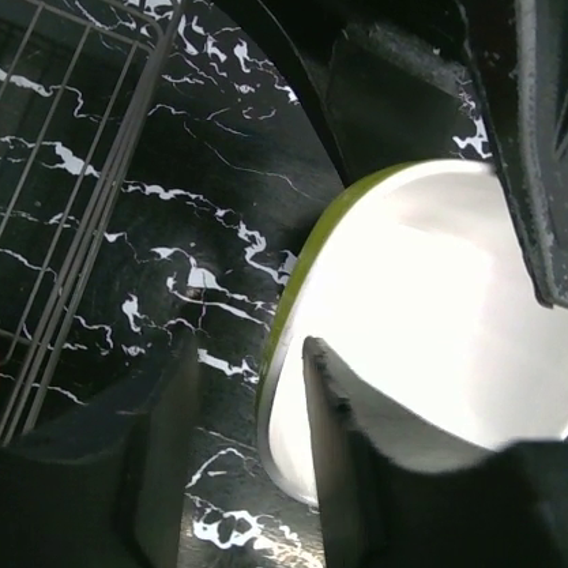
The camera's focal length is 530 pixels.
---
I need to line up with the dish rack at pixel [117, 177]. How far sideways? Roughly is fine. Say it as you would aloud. Ninety millimetres to the left.
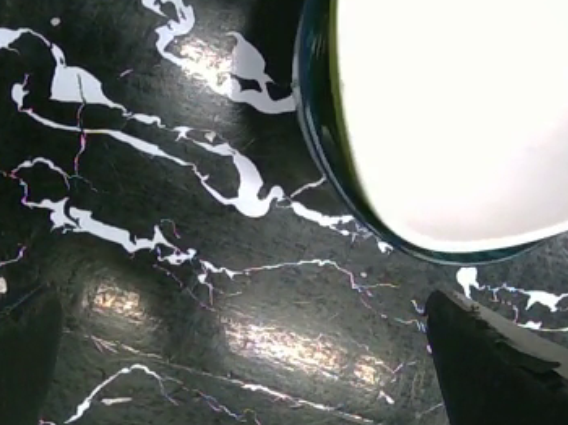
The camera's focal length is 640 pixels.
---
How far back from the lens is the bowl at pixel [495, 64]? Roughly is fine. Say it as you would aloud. One hundred eighty-three millimetres.
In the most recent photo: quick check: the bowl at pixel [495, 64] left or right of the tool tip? Right.
